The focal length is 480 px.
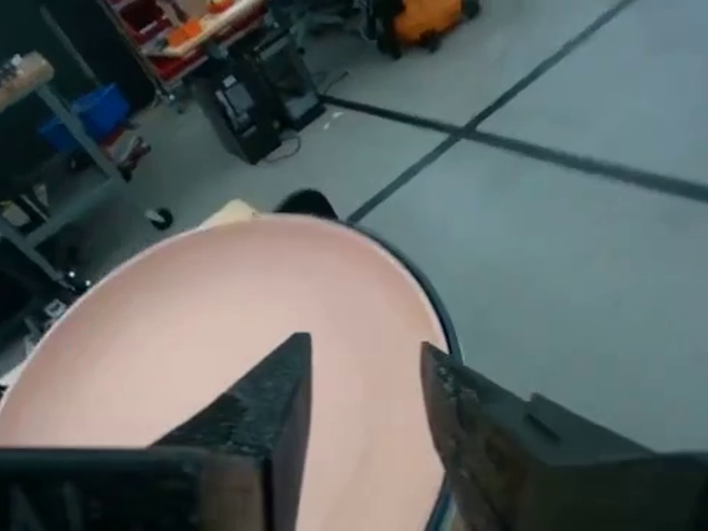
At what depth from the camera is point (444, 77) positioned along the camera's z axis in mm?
2465

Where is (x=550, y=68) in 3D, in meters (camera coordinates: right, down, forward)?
(0.851, -0.859, 2.155)

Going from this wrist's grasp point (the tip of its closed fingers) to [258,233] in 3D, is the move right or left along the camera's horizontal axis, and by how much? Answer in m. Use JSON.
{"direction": "left", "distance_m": 0.048}

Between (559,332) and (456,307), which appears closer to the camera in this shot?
(559,332)

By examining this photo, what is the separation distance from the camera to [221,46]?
258.5 centimetres

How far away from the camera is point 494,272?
1.497 metres

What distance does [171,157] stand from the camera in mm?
3131

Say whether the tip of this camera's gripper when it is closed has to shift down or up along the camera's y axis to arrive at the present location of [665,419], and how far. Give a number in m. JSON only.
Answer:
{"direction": "down", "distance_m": 0.308}

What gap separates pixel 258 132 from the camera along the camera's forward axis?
2616 mm

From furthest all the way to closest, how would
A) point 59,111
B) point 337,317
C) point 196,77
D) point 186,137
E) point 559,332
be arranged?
point 186,137, point 196,77, point 59,111, point 559,332, point 337,317

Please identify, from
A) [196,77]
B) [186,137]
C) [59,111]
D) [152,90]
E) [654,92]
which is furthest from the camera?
[152,90]

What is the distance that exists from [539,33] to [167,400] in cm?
268.3

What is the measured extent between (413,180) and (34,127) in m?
2.660

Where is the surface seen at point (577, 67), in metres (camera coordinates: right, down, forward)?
(0.935, -0.837, 2.093)

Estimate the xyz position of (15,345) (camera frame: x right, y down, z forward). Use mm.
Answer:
(-1664, 395, 2192)

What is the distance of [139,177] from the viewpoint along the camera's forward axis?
3.100 metres

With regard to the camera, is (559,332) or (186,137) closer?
(559,332)

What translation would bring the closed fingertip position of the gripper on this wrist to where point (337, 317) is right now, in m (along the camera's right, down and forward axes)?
(-0.009, 0.004, 0.103)

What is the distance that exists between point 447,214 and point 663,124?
751 millimetres

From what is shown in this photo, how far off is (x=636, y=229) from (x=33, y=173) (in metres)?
3.023

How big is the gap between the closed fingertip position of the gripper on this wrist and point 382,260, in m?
0.090

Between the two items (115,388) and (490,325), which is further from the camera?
(490,325)

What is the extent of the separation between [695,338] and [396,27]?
2.254m

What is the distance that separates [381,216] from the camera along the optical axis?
1882 mm

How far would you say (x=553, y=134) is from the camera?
1838mm

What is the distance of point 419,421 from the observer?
0.167 meters

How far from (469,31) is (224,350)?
2907mm
